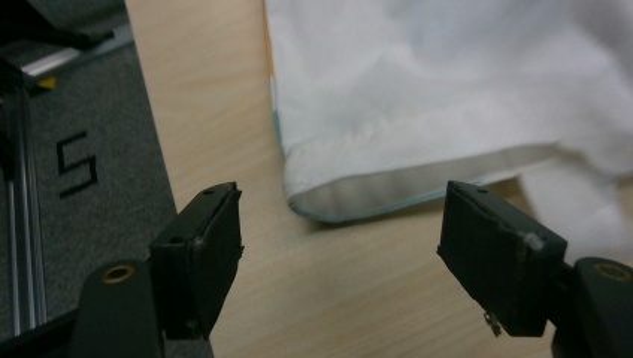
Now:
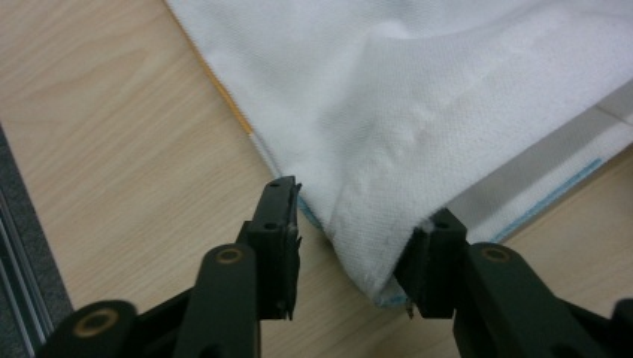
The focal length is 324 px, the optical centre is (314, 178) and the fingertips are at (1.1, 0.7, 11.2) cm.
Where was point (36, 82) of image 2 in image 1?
[184, 75]
